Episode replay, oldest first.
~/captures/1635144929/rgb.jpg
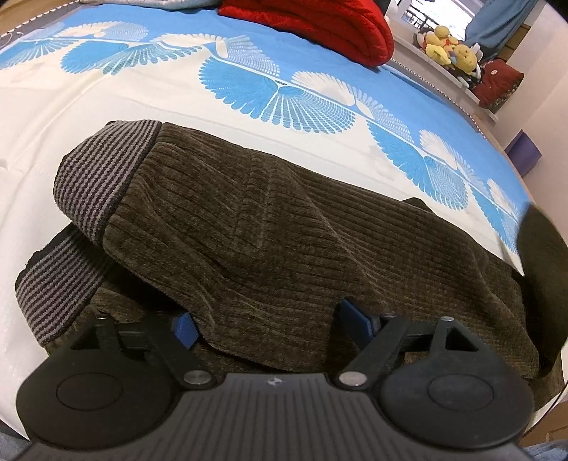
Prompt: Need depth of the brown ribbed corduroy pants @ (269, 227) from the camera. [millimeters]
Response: 169 mm

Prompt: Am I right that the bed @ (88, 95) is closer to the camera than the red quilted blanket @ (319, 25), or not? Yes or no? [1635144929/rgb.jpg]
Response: yes

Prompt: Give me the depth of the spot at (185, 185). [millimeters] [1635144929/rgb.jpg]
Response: 143 mm

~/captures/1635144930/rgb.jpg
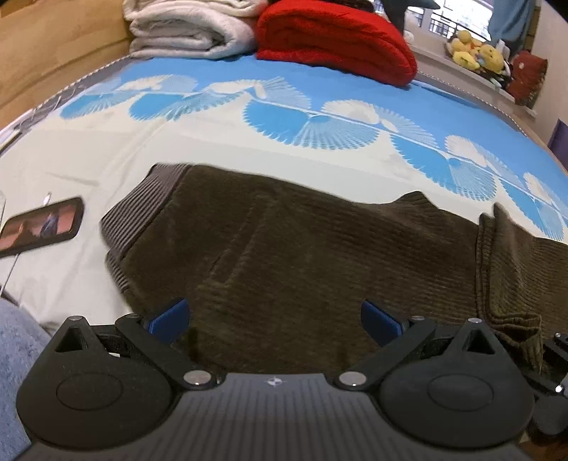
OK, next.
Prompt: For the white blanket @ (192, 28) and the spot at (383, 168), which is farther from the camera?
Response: the white blanket @ (192, 28)

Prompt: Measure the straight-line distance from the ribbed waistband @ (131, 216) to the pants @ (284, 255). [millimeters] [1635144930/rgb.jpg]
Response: 140 mm

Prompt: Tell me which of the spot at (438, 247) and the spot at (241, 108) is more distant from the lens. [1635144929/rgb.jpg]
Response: the spot at (241, 108)

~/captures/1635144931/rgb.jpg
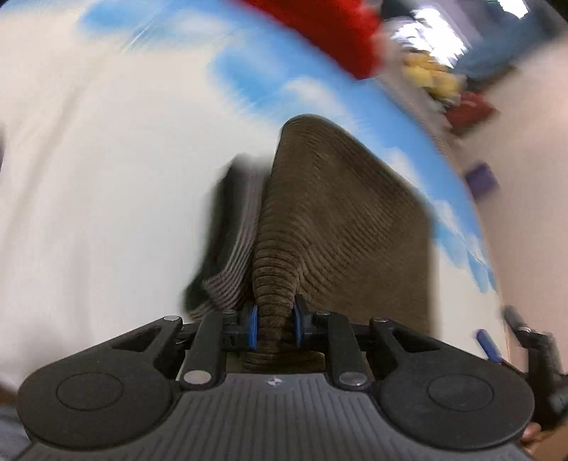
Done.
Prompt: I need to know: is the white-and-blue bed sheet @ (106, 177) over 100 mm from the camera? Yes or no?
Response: yes

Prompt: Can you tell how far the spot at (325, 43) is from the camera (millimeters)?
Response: 697 mm

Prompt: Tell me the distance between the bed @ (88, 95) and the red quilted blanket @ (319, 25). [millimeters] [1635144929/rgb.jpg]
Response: 706 mm

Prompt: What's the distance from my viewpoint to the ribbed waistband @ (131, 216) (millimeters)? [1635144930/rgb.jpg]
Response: 206 mm

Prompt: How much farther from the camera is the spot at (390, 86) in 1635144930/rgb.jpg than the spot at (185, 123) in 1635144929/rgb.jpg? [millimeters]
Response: 489 mm

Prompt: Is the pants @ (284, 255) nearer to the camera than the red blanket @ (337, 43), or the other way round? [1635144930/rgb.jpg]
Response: the pants

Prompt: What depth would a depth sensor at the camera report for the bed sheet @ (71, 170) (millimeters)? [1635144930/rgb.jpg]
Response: 344 mm

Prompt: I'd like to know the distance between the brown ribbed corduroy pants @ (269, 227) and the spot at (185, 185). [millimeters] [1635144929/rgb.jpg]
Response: 59 mm

